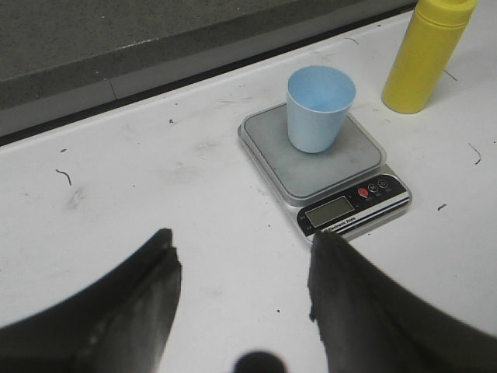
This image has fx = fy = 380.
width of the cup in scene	0.07 meters
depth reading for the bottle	0.44 meters
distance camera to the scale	0.45 meters
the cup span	0.10 meters
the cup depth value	0.44 meters
